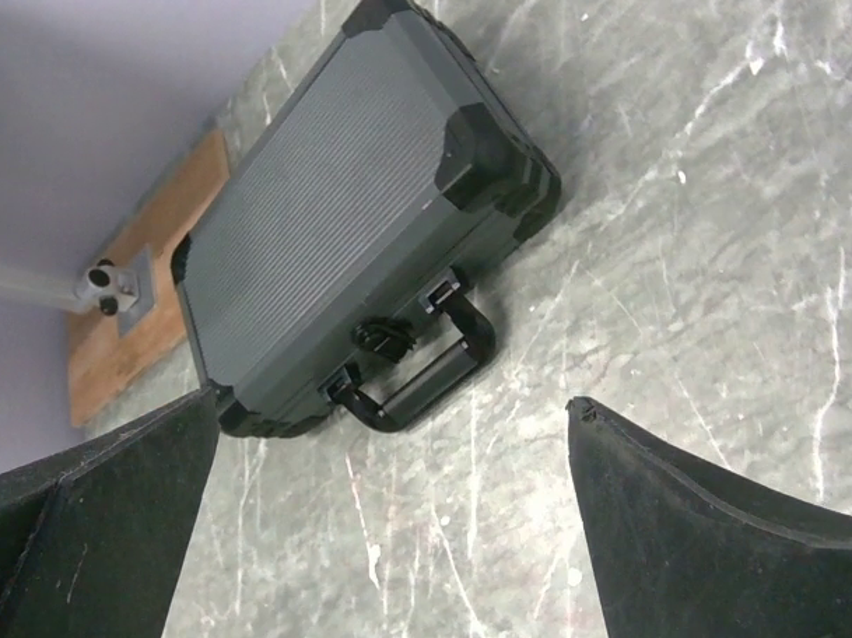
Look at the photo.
Q1. Fingertip proximity: the handle at <388, 416> or the black briefcase at <392, 188>?
Options: the handle | the black briefcase
A1. the black briefcase

